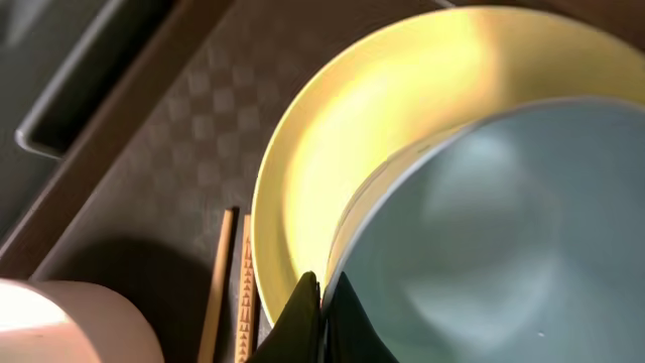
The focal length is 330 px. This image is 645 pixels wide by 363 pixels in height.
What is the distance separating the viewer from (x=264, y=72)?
171 mm

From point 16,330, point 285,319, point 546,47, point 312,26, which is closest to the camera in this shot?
point 285,319

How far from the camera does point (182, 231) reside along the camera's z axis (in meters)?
0.168

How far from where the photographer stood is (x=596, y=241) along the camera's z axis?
0.361ft

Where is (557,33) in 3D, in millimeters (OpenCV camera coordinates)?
(100, -62, 136)

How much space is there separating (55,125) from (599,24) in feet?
0.879

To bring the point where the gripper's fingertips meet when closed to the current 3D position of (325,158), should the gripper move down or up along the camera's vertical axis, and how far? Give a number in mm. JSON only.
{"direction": "up", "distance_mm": 45}

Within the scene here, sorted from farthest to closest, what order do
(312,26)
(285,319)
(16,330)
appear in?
(312,26) > (16,330) > (285,319)

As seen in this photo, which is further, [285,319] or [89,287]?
[89,287]

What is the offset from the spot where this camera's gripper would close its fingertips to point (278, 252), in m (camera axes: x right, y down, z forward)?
(-0.019, -0.001, 0.060)

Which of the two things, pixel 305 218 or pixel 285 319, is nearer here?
pixel 285 319

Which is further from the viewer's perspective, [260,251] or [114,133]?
[114,133]

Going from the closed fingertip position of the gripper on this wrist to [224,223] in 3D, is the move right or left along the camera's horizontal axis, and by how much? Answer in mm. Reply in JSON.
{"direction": "left", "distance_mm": 47}

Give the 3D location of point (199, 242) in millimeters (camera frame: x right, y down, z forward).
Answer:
(-61, 32, 166)

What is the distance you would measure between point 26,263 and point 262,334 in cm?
13.8

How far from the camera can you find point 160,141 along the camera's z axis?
0.175 meters

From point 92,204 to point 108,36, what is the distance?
8.8 centimetres

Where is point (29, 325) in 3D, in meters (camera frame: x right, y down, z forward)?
(-0.104, 0.052, 0.117)

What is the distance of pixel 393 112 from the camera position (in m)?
0.159

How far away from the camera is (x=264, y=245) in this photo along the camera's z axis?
0.491 feet

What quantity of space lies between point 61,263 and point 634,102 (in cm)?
27.9

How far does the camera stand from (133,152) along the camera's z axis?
17.6cm

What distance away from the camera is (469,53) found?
15.0 centimetres

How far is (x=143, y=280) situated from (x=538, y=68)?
0.216m

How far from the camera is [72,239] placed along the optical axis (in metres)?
0.176

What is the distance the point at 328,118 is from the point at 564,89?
4.14 inches

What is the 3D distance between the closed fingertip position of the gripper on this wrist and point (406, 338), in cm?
5.1
